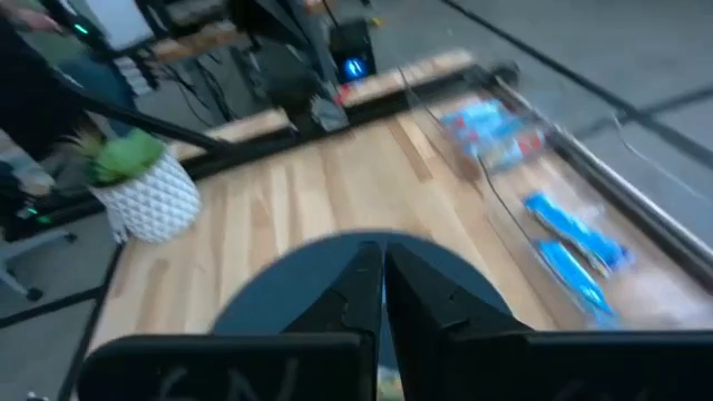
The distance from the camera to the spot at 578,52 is 231.7cm.
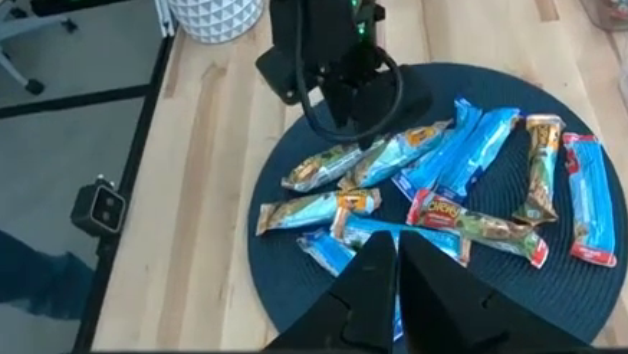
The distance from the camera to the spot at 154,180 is 58.7cm.
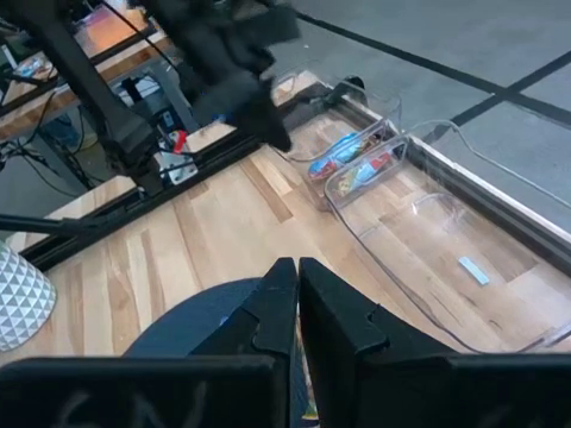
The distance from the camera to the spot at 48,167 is 161.5cm.
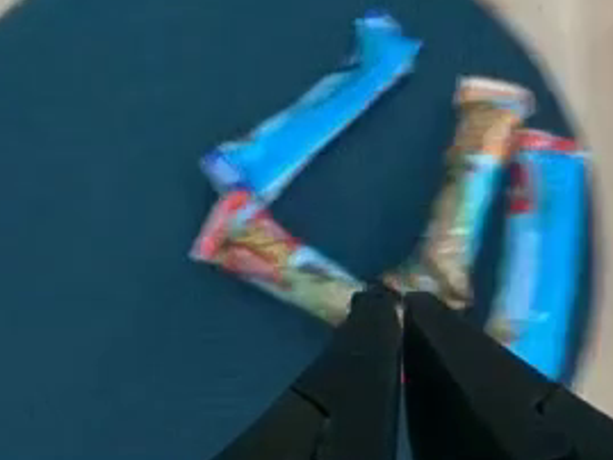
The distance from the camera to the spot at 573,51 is 41.6cm.
